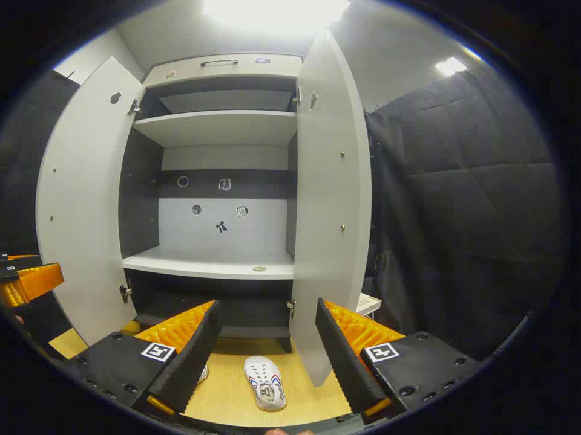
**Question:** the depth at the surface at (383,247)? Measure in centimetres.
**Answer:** Roughly 105.1 cm

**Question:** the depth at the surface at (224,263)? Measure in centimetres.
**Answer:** Roughly 46.5 cm

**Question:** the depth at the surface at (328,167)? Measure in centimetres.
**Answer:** Roughly 24.0 cm

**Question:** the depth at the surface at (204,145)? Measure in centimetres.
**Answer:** Roughly 62.0 cm

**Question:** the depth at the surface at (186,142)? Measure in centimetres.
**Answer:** Roughly 57.0 cm

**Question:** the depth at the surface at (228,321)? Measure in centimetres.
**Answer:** Roughly 44.5 cm

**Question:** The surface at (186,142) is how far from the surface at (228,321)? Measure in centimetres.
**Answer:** Roughly 68.3 cm

